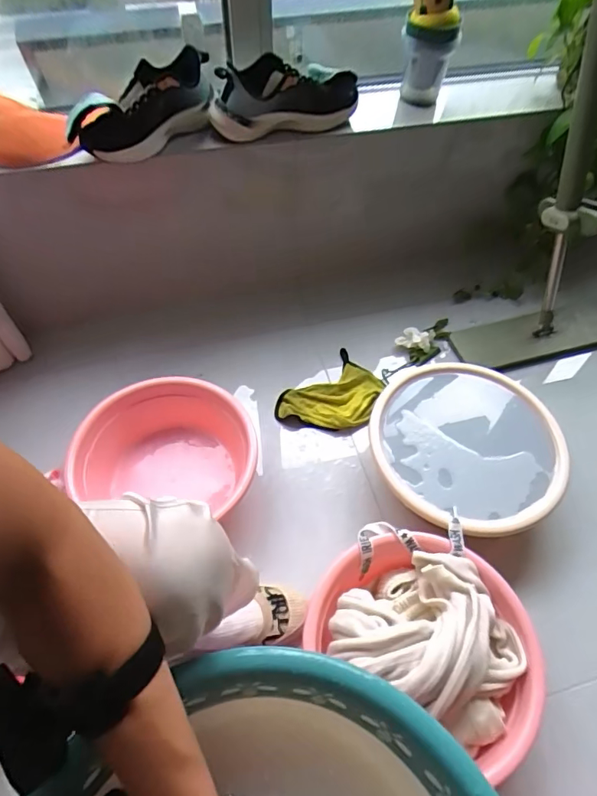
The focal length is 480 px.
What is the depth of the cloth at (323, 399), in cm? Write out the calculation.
Edge pixels: (283, 423), (361, 366)
Physical span across the view ≈ 19.9 cm
Apparent span = √((361 − 283)² + (423 − 366)²) = 97 px
Distance from the camera = focal length × physical span ÷ apparent span = 480 × 19.9 ÷ 97 = 98.5 cm
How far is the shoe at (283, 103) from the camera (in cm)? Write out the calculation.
Edge pixels: (209, 107), (357, 87)
Physical span across the view ≈ 27.5 cm
Apparent span = √((357 − 209)² + (107 − 87)²) = 149 px
Distance from the camera = focal length × physical span ÷ apparent span = 480 × 27.5 ÷ 149 = 88.6 cm
